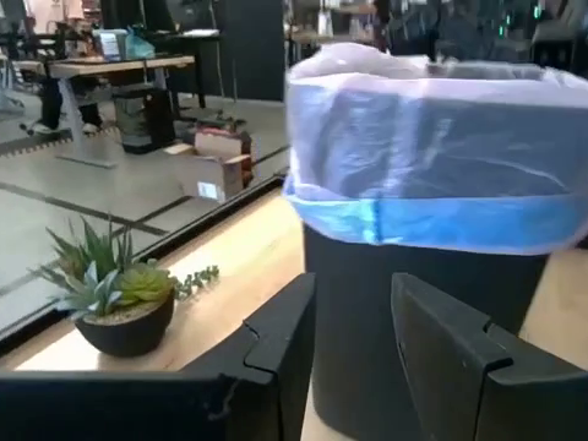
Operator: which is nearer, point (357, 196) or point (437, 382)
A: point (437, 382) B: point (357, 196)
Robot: A
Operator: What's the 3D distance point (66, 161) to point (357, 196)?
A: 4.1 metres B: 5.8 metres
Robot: A
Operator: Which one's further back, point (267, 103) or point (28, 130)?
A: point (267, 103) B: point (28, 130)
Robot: A
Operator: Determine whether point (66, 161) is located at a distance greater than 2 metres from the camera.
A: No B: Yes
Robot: B
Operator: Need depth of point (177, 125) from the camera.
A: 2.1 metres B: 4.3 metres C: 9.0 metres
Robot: B
